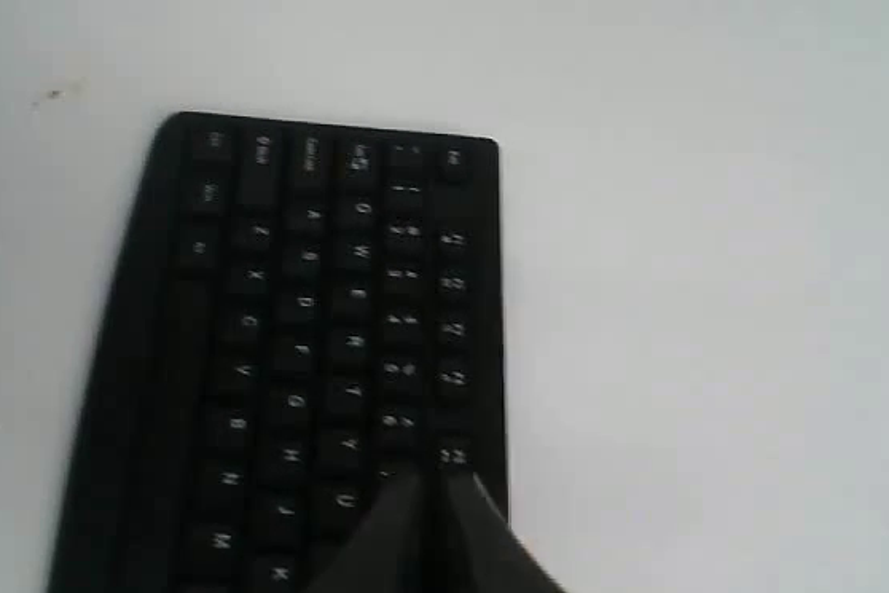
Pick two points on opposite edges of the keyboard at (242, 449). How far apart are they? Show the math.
Physical size ≈ 14.5 cm
Opposite edges: (78, 428), (505, 484)
Apparent size = √((505 - 78)² + (484 - 428)²) = 431 px
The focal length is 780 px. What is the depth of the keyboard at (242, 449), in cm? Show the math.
Distance from the camera = focal length × physical size / apparent size = 780 × 14.5 / 431 = 26.2 cm
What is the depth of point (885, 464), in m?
0.31
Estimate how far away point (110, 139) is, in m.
0.33
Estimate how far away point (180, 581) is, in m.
0.24
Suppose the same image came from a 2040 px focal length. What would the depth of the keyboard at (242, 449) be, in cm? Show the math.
Distance from the camera = focal length × physical size / apparent size = 2040 × 14.5 / 431 = 68.6 cm
